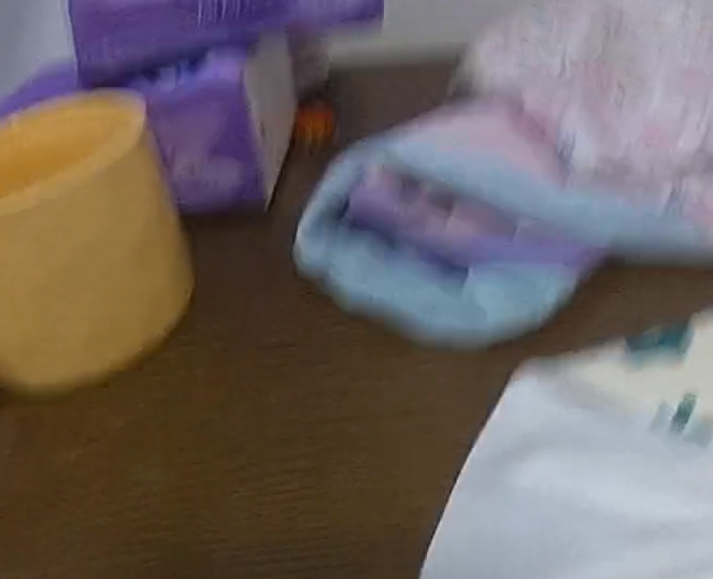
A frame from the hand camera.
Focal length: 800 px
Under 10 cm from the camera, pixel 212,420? no
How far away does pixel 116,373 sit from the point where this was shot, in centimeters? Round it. 28 cm or so.
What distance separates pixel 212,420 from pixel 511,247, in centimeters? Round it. I get 12 cm.
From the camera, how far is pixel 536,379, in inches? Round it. About 9 in from the camera.
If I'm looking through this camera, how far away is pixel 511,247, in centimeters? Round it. Approximately 28 cm.
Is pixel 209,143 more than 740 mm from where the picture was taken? no
